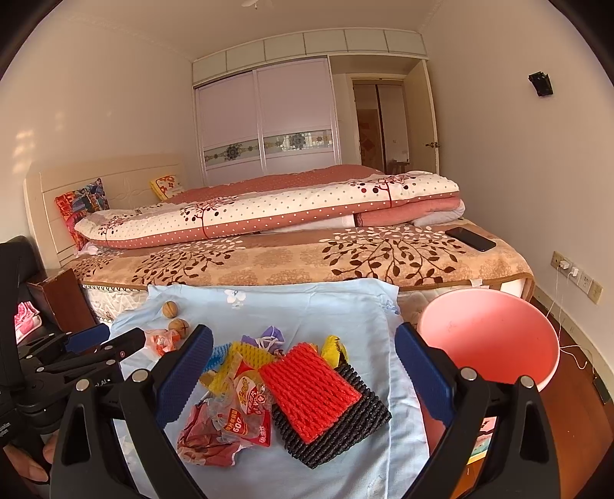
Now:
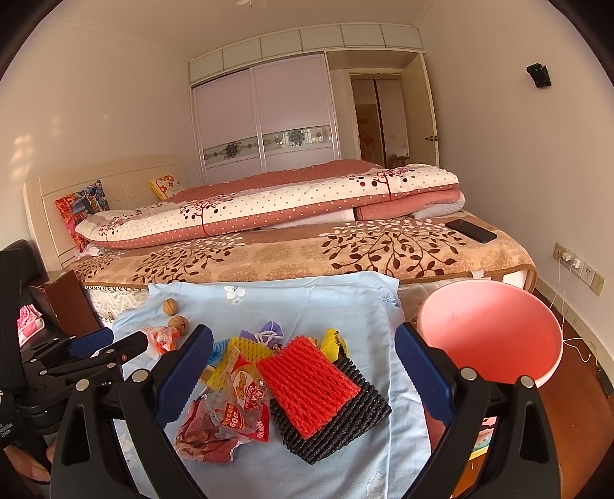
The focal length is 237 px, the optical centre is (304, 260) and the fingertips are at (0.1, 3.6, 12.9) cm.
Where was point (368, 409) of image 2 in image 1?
[368, 415]
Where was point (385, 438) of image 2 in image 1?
[385, 443]
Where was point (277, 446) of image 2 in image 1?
[279, 450]
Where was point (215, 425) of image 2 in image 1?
[217, 429]
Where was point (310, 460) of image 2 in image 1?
[311, 464]
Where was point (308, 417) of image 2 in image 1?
[310, 422]
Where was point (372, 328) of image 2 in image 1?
[372, 335]
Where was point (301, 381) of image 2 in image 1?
[303, 387]
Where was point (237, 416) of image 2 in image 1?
[240, 422]
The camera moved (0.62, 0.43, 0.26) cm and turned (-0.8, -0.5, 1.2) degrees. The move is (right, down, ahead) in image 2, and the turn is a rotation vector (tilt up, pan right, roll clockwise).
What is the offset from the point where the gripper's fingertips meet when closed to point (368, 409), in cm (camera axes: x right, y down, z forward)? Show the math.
In image 1: (368, 415)
Lens distortion: too large to triangulate
Depth by eye ~ 17.3 cm
Right of the camera ~ 5.6 cm
Down from the camera ~ 13.0 cm
Offset = (right, down, depth) - fingertips = (5.6, 13.0, 17.3) - (0.1, 3.6, 12.9) = (5.5, 9.4, 4.4) cm
Between the fingers? no
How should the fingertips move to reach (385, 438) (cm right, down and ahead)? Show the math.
In image 1: (385, 443)
Lens distortion: too large to triangulate
Depth by eye ~ 15.7 cm
Right of the camera ~ 7.2 cm
Down from the camera ~ 15.7 cm
Offset = (right, down, depth) - fingertips = (7.2, 15.7, 15.7) - (0.1, 3.6, 12.9) = (7.1, 12.1, 2.8) cm
Between the fingers? no
